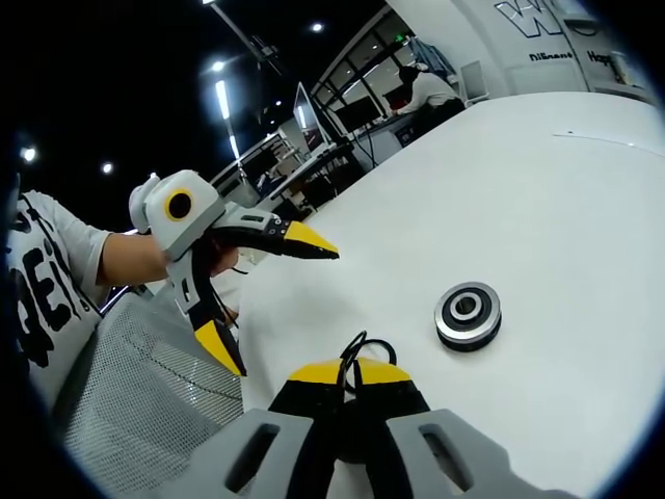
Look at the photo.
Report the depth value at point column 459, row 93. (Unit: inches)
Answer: Roughly 51.0 inches.
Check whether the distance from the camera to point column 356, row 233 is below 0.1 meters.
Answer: no
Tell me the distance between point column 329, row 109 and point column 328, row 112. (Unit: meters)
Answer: About 0.069 meters apart.
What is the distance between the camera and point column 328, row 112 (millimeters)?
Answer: 3562 millimeters from the camera.
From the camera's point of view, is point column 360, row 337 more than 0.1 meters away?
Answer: yes
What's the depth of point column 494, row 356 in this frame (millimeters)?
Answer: Around 94 millimeters.
